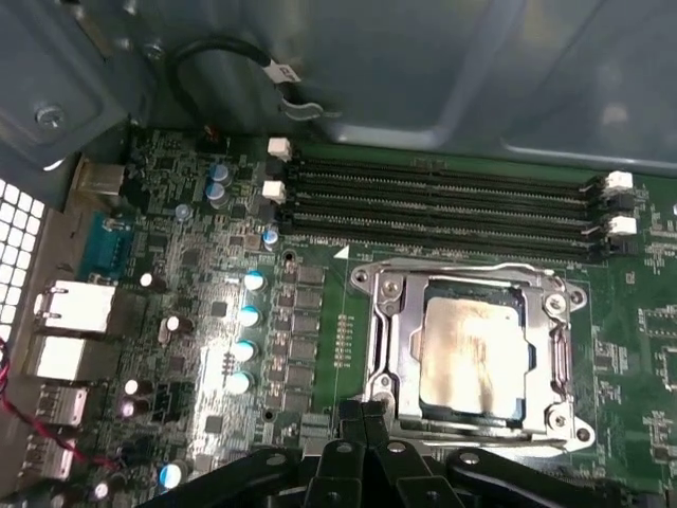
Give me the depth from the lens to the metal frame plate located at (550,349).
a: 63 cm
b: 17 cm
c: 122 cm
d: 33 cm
b
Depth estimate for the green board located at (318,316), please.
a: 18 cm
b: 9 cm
a
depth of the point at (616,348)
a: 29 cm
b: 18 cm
b
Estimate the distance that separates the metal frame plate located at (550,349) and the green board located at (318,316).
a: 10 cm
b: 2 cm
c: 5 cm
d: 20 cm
a
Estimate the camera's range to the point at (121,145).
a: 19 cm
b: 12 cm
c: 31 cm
a
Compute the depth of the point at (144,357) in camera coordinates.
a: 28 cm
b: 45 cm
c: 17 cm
c
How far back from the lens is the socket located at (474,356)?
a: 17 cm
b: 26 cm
a
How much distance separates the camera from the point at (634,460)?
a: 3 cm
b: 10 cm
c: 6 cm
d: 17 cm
d
